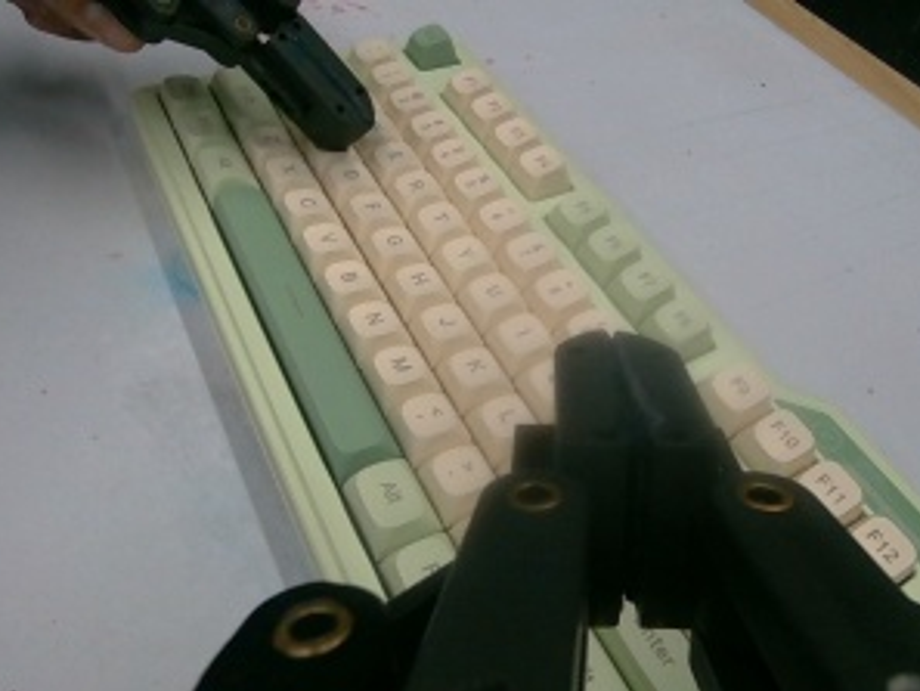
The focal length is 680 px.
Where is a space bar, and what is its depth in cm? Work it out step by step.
Location: (351, 429)
Edges: (272, 340), (324, 313)
Size in pixels = sqrt((324 - 272)^2 + (340 - 313)^2) = 59 px
Physical size ≈ 1.6 cm
Distance = focal length * physical size / size in pixels = 680 * 1.6 / 59 = 18.4 cm
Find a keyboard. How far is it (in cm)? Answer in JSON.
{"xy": [404, 258], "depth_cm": 21.7}
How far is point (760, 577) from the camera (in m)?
0.062
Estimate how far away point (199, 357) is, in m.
0.214
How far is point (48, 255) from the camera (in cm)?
22.8
